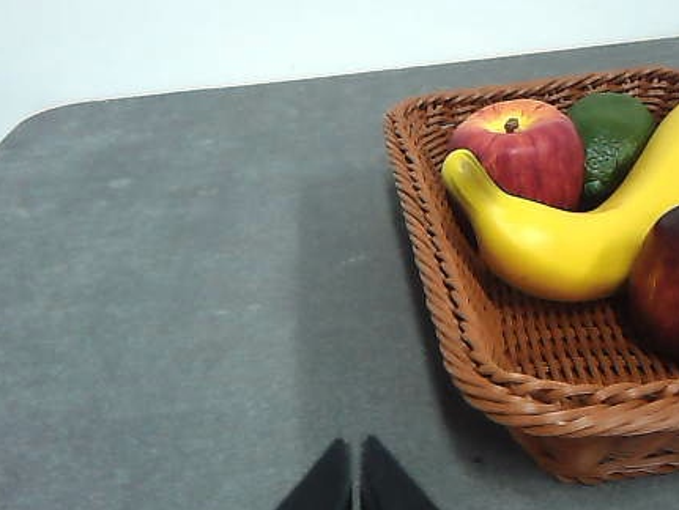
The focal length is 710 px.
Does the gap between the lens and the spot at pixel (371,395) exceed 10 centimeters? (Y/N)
Y

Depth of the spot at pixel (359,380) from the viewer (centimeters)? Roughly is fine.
Maybe 31 centimeters.

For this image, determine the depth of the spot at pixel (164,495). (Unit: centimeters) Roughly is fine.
Close to 27 centimeters.

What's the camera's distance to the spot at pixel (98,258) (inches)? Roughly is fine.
The camera is 17 inches from the spot at pixel (98,258).

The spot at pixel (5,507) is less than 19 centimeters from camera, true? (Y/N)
N

